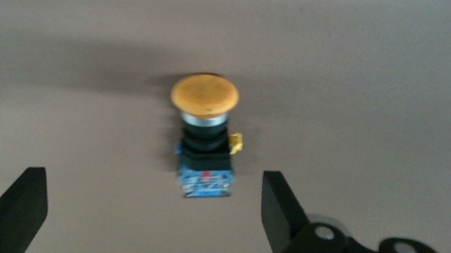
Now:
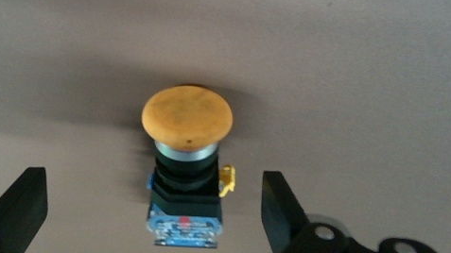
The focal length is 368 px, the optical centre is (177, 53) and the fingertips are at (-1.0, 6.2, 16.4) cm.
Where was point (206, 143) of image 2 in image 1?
[221, 112]
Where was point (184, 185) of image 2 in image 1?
[205, 146]
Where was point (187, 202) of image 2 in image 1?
[207, 159]
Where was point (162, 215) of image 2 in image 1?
[189, 172]
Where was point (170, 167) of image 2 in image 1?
[194, 132]
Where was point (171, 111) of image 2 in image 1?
[193, 91]
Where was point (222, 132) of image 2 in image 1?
[231, 103]
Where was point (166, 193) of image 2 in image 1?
[192, 153]
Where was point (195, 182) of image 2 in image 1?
[213, 143]
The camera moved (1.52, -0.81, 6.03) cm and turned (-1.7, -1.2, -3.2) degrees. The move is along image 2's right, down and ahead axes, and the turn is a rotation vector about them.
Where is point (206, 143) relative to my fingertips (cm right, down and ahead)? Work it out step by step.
Same point in image 1: (221, 112)
Lens distortion: small
Without the rotation = (221, 112) rotated by (1.7, 1.2, 3.2) degrees = (226, 104)
Parallax in y = 104 - 143 = -39 px
Pixels from centre = 104 - 53 = 51 px
Depth = (focal length · move down - pixels from centre · move ahead) / parallax = (368 · (-0.81) - 51 · 6.03) / (-39) = (-298.08 - 307.53) / (-39) = -605.61 / (-39) = 15.5 cm
Right of the camera = (x - centre x) · depth / focal length = (206 - 177) · 15.5 / 368 = 1.2 cm
Down from the camera = (y - centre y) · depth / focal length = (143 - 53) · 15.5 / 368 = 3.8 cm
Offset = (right, down, depth) - fingertips = (1.2, 3.8, 15.5) - (-1.0, 6.2, 16.4) = (2.2, -2.4, -0.9) cm
Between the fingers? no
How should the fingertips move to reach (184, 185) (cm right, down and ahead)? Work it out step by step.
Same point in image 1: (205, 146)
Lens distortion: small
Without the rotation = (205, 146) rotated by (1.7, 1.2, 3.2) degrees = (208, 136)
Parallax in y = 136 - 185 = -49 px
Pixels from centre = 136 - 53 = 83 px
Depth = (focal length · move down - pixels from centre · move ahead) / parallax = (368 · (-0.81) - 83 · 6.03) / (-49) = (-298.08 - 500.49) / (-49) = -798.57 / (-49) = 16.3 cm
Right of the camera = (x - centre x) · depth / focal length = (184 - 177) · 16.3 / 368 = 0.3 cm
Down from the camera = (y - centre y) · depth / focal length = (185 - 53) · 16.3 / 368 = 5.8 cm
Offset = (right, down, depth) - fingertips = (0.3, 5.8, 16.3) - (-1.0, 6.2, 16.4) = (1.3, -0.4, -0.1) cm
Between the fingers? yes
